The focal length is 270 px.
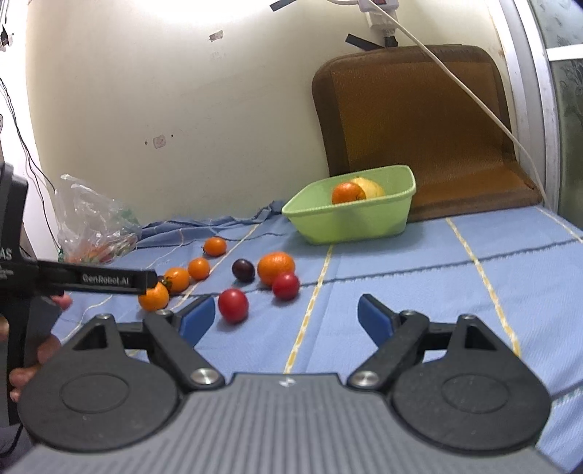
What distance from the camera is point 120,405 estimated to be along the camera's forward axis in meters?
0.039

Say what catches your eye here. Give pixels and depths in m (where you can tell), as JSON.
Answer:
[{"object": "clear plastic bag", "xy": [94, 226]}, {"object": "mandarin", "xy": [153, 296], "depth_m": 0.273}, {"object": "brown cushion", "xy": [419, 127], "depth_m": 0.400}, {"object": "green bowl", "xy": [349, 218], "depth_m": 0.306}]

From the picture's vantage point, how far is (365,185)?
0.329m

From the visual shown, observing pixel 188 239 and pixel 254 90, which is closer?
pixel 254 90

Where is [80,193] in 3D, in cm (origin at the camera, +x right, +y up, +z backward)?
(-44.8, 9.0, -47.1)

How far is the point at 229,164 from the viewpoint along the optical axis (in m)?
0.528

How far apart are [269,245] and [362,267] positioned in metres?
0.161

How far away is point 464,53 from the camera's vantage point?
0.322 meters

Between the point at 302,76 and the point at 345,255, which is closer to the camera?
the point at 345,255

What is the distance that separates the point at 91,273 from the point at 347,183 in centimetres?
27.4

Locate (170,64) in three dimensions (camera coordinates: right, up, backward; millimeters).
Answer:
(-241, 359, -456)

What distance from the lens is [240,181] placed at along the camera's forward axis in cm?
53.9

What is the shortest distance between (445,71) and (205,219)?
0.543 meters

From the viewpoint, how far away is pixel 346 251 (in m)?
0.310

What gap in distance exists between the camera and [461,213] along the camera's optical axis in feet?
1.037

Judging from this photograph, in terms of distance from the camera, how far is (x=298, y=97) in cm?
44.6

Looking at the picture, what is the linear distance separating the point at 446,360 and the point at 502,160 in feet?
1.733

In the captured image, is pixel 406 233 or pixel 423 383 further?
pixel 406 233
